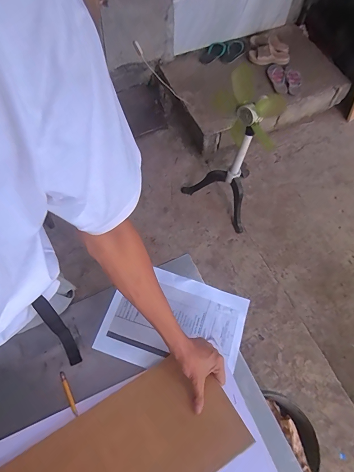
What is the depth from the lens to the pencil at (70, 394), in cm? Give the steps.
Opposite edges: (60, 371), (76, 416)
Actual size across the view ~ 9.3 cm
Size in the image = sqrt((76 - 60)**2 + (416 - 371)**2) = 48 px
Focal length ~ 300 px
Distance from the camera = focal length * actual size / size in the image = 300 * 9.3 / 48 = 58.1 cm
